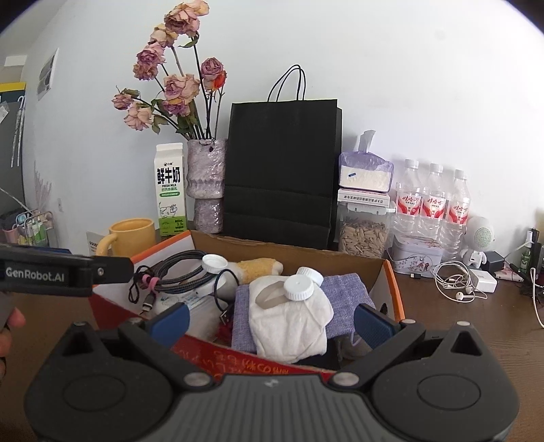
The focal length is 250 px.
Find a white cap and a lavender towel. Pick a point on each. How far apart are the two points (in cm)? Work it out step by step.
White cap: at (299, 286), depth ~ 24.4 cm
Lavender towel: at (346, 292), depth ~ 26.0 cm
Gap across the image ~ 5.4 cm
Depth gap = 26.0 - 24.4 = 1.6 cm
Distance = sqrt(gap across the image**2 + depth gap**2) = sqrt(5.4**2 + 1.6**2) = 5.6 cm
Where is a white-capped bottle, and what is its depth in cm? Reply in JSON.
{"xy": [435, 197], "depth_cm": 47.0}
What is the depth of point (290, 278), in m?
0.25
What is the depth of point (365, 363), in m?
0.06
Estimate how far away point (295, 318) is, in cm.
22.5
